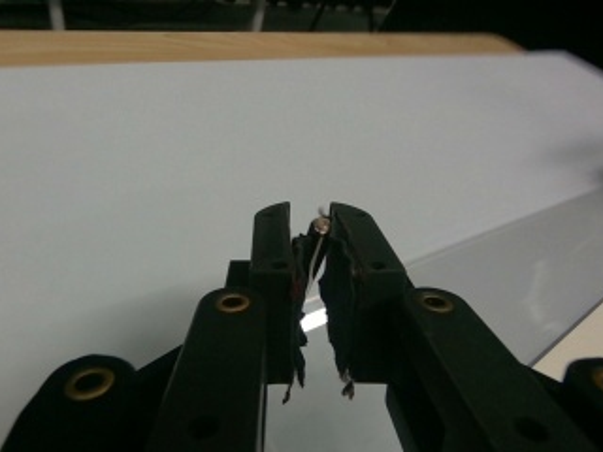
Which one is closer up, the point at column 375, row 364 or the point at column 174, row 23? -> point at column 375, row 364
the point at column 289, row 403 or the point at column 364, row 78 nearer to camera -> point at column 289, row 403
Tell me the distance from the camera to the point at column 66, row 98. Report lengths in cm. Digits only. -> 21.4
So how far away from us is the point at column 21, row 311 in this picture, in cm? Digits only. -> 13.0
camera to the point at column 110, row 81 distance pls
Report lengths in cm. Digits only. -> 23.6
Please give distance of the point at column 289, row 403 from the point at column 364, row 78. Report lengths in cm. Digits only. -> 26.7
